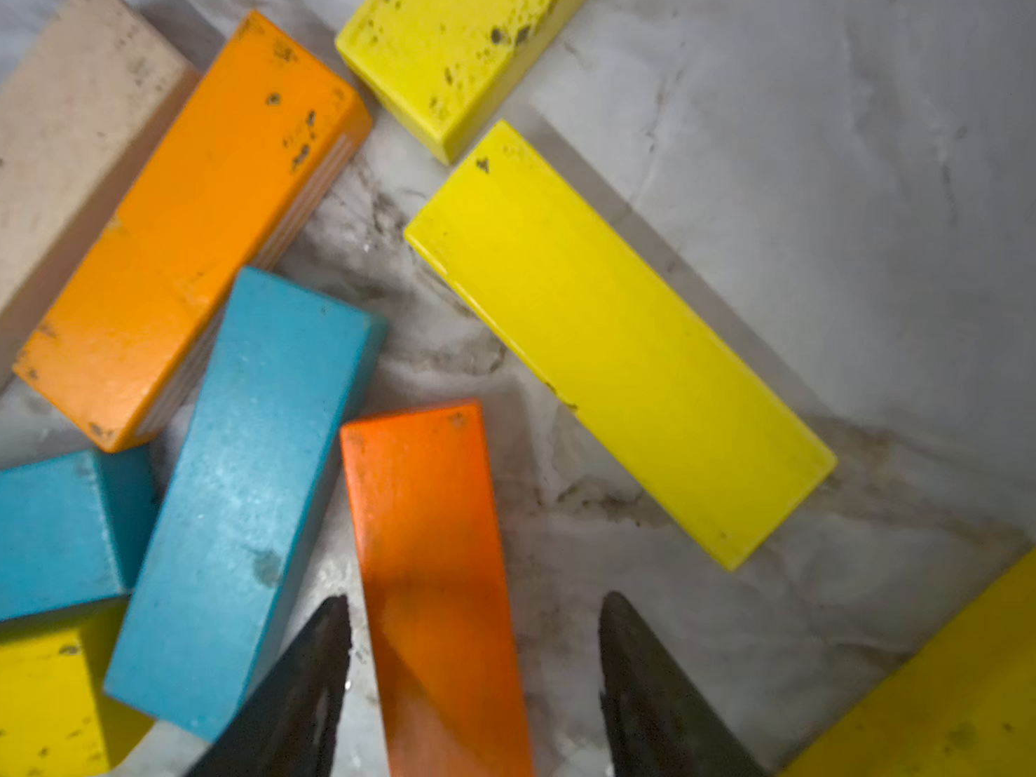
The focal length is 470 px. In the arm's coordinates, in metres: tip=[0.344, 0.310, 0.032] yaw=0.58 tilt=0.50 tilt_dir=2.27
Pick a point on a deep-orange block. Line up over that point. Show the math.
Deep-orange block: pixel (432, 555)
Where the gripper would land: (478, 622)
Offset right in the picture ≈ -0.009 m
Offset up in the picture ≈ 0.013 m
Picture right, in the arm's axes = (cos(yaw), sin(yaw)) = (cos(0.58), sin(0.58)) = (0.836, 0.548)
Picture up, in the arm's axes = (-sin(yaw), cos(yaw)) = (-0.548, 0.836)
Move = offset right * picture right + offset up * picture up = -0.009 * (0.836, 0.548) + 0.013 * (-0.548, 0.836) = (-0.015, 0.006) m
New position = tip + move = (0.344, 0.310) + (-0.015, 0.006) = (0.329, 0.316) m
Length of the move = sqrt((-0.015)^2 + 0.006^2) = 0.016 m
Lined up already (within 0.02 m)? 0.016 < 0.02, so yes
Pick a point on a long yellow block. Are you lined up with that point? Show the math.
Long yellow block: pixel (612, 343)
Where the gripper would land: (478, 622)
Offset right in the picture ≈ 0.026 m
Offset up in the picture ≈ 0.052 m
Picture right, in the arm's axes = (cos(yaw), sin(yaw)) = (cos(0.58), sin(0.58)) = (0.836, 0.548)
Picture up, in the arm's axes = (-sin(yaw), cos(yaw)) = (-0.548, 0.836)
Move = offset right * picture right + offset up * picture up = 0.026 * (0.836, 0.548) + 0.052 * (-0.548, 0.836) = (-0.007, 0.058) m
New position = tip + move = (0.344, 0.310) + (-0.007, 0.058) = (0.337, 0.368) m
Length of the move = sqrt((-0.007)^2 + 0.058^2) = 0.058 m
Lined up (within 0.02 m)? 0.058 >= 0.02, so no
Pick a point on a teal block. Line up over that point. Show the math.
Teal block: pixel (249, 491)
Where the gripper would land: (478, 622)
Offset right in the picture ≈ -0.046 m
Offset up in the picture ≈ 0.024 m
Picture right, in the arm's axes = (cos(yaw), sin(yaw)) = (cos(0.58), sin(0.58)) = (0.836, 0.548)
Picture up, in the arm's axes = (-sin(yaw), cos(yaw)) = (-0.548, 0.836)
Move = offset right * picture right + offset up * picture up = -0.046 * (0.836, 0.548) + 0.024 * (-0.548, 0.836) = (-0.052, -0.005) m
New position = tip + move = (0.344, 0.310) + (-0.052, -0.005) = (0.292, 0.305) m
Length of the move = sqrt((-0.052)^2 + (-0.005)^2) = 0.052 m
Lined up already (within 0.02 m)? 0.052 >= 0.02, so no
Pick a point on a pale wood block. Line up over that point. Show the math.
Pale wood block: pixel (8, 192)
Where the gripper would land: (478, 622)
Offset right in the picture ≈ -0.098 m
Offset up in the picture ≈ 0.080 m
Picture right, in the arm's axes = (cos(yaw), sin(yaw)) = (cos(0.58), sin(0.58)) = (0.836, 0.548)
Picture up, in the arm's axes = (-sin(yaw), cos(yaw)) = (-0.548, 0.836)
Move = offset right * picture right + offset up * picture up = -0.098 * (0.836, 0.548) + 0.080 * (-0.548, 0.836) = (-0.126, 0.013) m
New position = tip + move = (0.344, 0.310) + (-0.126, 0.013) = (0.218, 0.323) m
Length of the move = sqrt((-0.126)^2 + 0.013^2) = 0.127 m
Lined up already (within 0.02 m)? 0.127 >= 0.02, so no
